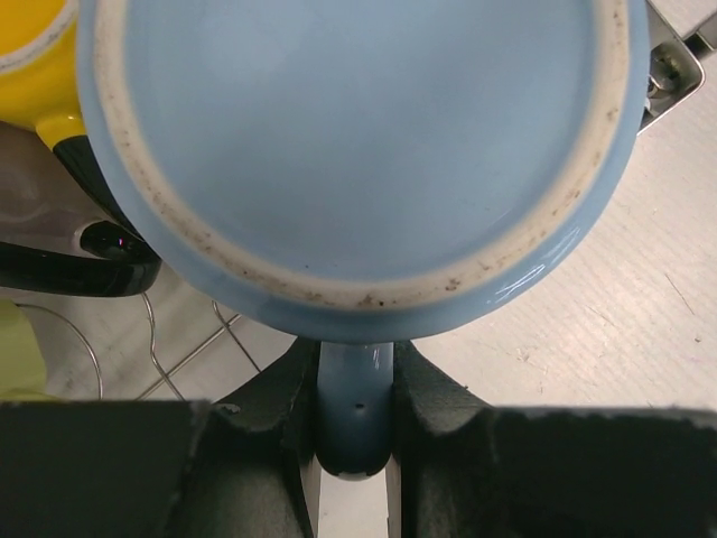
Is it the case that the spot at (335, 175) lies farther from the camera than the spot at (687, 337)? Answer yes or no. no
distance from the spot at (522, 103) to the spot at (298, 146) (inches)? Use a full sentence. A string stretched from the spot at (522, 103) to the spot at (298, 146) would measure 1.6 in.
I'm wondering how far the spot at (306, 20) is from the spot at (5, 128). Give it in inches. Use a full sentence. distance from the spot at (5, 128) to the spot at (306, 20) is roughly 4.2 in
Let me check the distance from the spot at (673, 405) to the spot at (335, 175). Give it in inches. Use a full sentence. Going straight from the spot at (673, 405) to the spot at (335, 175) covers 8.8 in.
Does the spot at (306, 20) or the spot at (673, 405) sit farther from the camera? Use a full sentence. In this photo, of the spot at (306, 20) and the spot at (673, 405), the more distant one is the spot at (673, 405).
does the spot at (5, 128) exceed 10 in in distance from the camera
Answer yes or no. no
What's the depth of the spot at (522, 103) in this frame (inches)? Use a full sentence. Seen from the camera, the spot at (522, 103) lies at a depth of 3.0 in.
